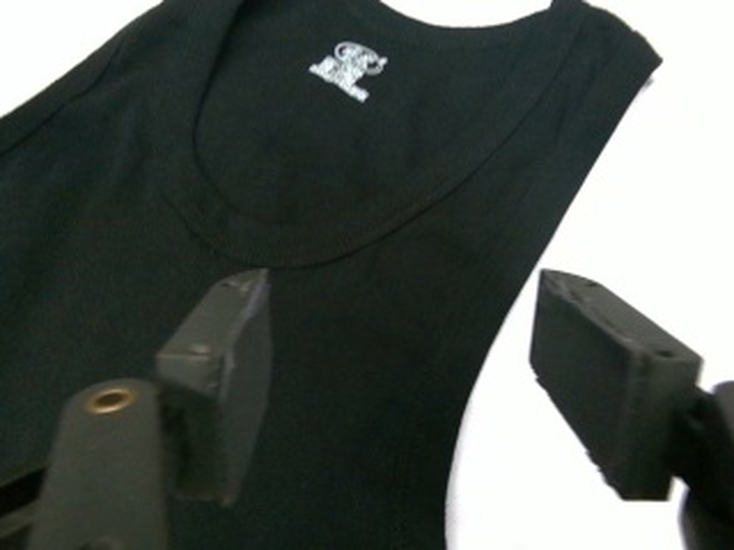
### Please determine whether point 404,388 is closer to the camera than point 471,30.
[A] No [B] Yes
[B] Yes

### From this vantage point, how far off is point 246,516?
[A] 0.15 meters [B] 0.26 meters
[A] 0.15 meters

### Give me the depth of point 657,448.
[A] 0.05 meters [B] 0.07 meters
[B] 0.07 meters

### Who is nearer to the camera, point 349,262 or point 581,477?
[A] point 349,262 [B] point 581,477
[B] point 581,477

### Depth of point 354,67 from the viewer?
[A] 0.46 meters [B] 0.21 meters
[B] 0.21 meters

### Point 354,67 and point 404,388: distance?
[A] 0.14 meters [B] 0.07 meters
[A] 0.14 meters

